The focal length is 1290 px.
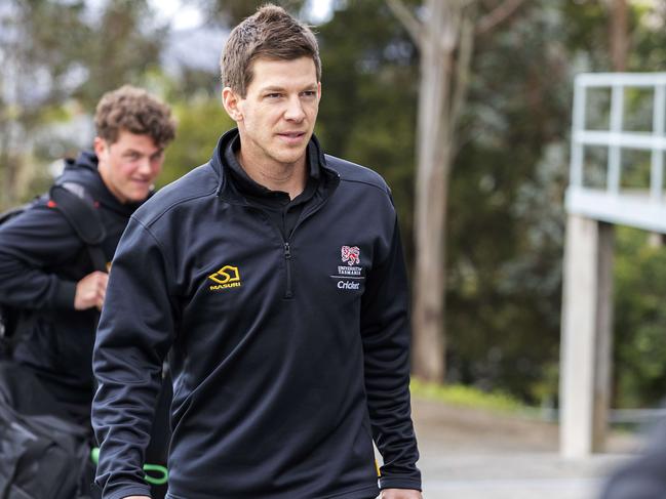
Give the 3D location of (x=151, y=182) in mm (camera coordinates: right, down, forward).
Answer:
(-624, -229, 4438)

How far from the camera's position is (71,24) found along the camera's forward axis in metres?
24.4

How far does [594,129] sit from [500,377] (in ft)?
25.7

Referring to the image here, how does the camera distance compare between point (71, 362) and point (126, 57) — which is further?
point (126, 57)

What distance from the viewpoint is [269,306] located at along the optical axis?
295 centimetres

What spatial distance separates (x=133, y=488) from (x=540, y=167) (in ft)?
78.1

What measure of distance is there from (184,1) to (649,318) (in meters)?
12.1

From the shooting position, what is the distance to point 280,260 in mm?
2980

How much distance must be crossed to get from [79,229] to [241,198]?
4.34 ft

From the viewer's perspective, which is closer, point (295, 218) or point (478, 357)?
point (295, 218)

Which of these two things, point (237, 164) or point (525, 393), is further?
point (525, 393)

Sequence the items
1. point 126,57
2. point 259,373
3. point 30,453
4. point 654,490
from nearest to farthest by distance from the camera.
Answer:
1. point 654,490
2. point 259,373
3. point 30,453
4. point 126,57

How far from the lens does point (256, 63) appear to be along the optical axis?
299cm

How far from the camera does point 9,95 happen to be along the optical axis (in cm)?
2550

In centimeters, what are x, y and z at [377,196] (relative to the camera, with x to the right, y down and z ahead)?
(11, -13, 323)

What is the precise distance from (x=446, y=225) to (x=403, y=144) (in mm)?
2507

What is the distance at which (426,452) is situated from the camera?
14.6 metres

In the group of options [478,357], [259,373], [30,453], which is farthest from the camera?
[478,357]

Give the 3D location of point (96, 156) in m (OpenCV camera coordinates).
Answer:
(-0.82, -0.33, 4.50)

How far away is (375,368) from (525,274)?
953 inches

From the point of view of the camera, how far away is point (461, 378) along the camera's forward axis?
31297mm

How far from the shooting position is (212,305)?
2996 mm

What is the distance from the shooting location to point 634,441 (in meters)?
1.29
